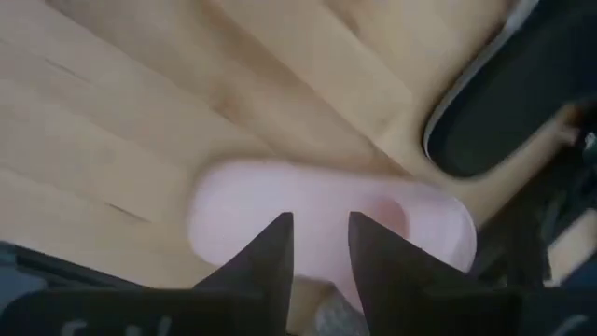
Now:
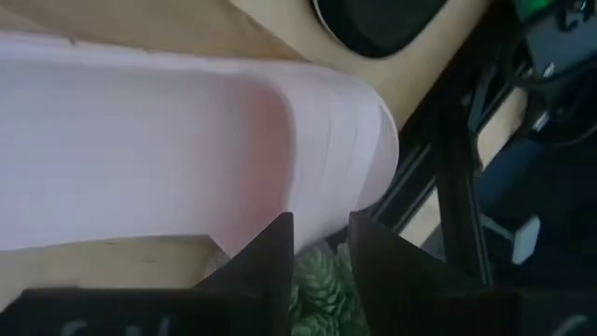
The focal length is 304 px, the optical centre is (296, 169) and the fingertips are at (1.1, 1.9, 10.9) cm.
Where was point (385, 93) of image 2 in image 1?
[468, 205]
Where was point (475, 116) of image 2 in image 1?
[547, 230]
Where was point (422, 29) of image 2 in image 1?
[499, 162]
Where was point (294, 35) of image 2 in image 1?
[406, 161]
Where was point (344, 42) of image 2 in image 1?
[441, 167]
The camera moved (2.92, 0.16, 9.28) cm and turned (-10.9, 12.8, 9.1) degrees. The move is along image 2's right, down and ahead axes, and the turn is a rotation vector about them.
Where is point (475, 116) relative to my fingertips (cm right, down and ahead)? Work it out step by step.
In image 1: (547, 230)
Lens distortion: small, but there's too little parallax to triangulate reliably
Depth ≈ 24.3 cm
Right of the camera ≈ 14.5 cm
Down from the camera ≈ -4.3 cm
From the fingertips = (right, down, depth) - fingertips = (14.5, -4.3, 24.3) - (1.1, 1.9, 10.9) = (13.4, -6.2, 13.4) cm
If I closed now, would that point be between the fingertips? no
